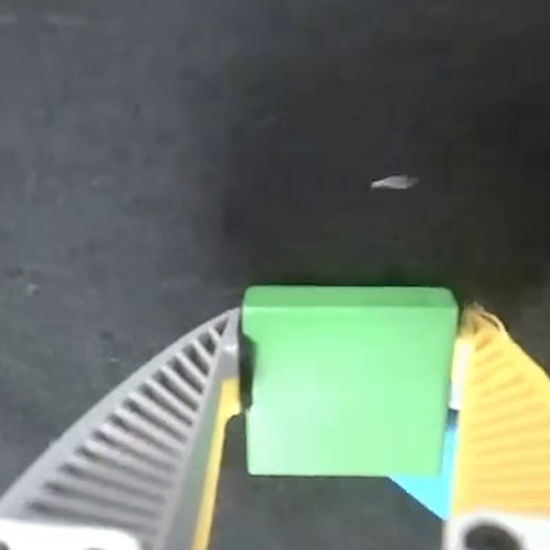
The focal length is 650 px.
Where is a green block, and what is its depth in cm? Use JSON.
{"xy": [348, 383], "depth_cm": 11.4}
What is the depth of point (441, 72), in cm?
10.4
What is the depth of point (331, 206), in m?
0.114
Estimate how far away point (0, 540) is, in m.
0.071
